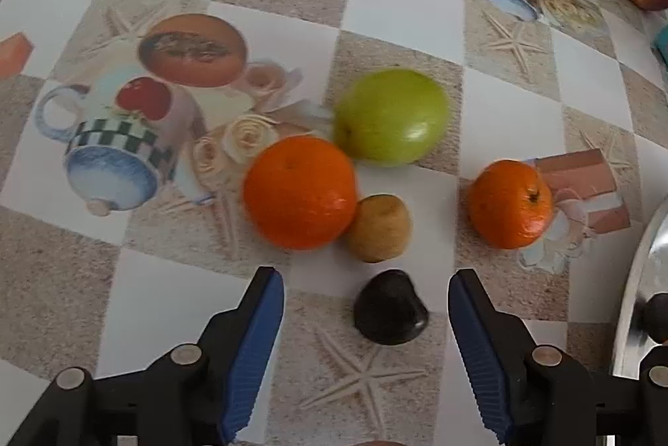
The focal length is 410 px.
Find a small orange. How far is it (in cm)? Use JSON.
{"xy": [510, 204], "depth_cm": 15.2}
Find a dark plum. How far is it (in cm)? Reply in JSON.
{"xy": [390, 307], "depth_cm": 13.4}
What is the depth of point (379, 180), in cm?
17.1
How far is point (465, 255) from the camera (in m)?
0.17
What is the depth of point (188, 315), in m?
0.13
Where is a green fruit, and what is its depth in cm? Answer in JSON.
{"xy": [392, 116], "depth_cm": 14.7}
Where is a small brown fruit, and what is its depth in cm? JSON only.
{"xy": [379, 227], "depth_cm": 14.2}
